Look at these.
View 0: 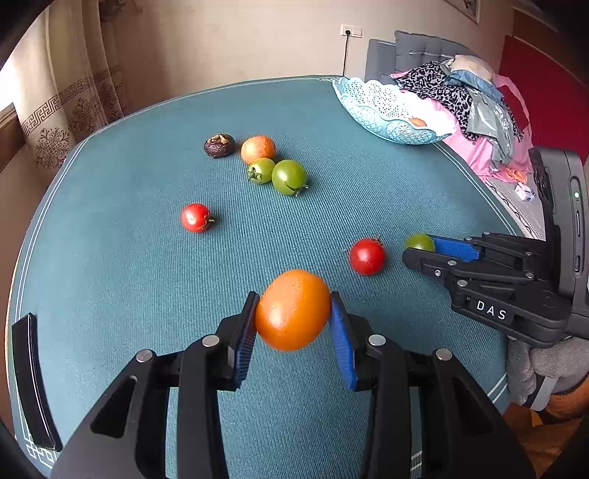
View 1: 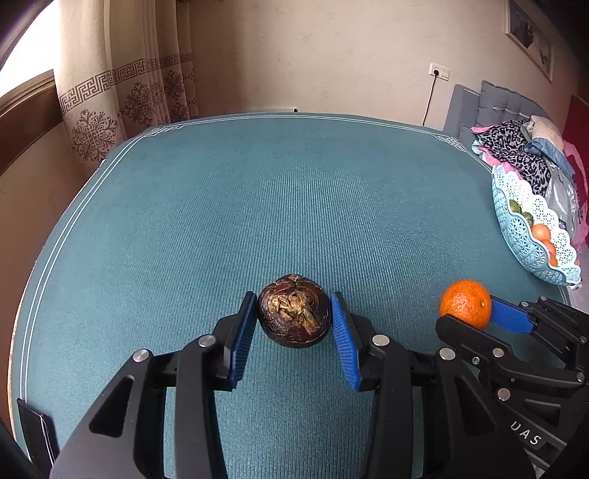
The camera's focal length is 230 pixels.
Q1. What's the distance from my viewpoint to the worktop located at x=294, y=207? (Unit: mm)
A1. 218

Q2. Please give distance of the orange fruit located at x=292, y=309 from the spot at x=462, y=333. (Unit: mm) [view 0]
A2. 161

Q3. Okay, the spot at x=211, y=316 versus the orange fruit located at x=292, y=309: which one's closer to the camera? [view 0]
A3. orange fruit located at x=292, y=309

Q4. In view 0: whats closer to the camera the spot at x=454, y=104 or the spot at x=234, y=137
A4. spot at x=234, y=137

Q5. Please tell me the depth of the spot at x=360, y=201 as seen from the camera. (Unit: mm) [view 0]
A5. 224

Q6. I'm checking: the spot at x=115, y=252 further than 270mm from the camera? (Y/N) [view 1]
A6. N

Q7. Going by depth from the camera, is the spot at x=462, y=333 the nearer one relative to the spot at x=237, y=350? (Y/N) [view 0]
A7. N

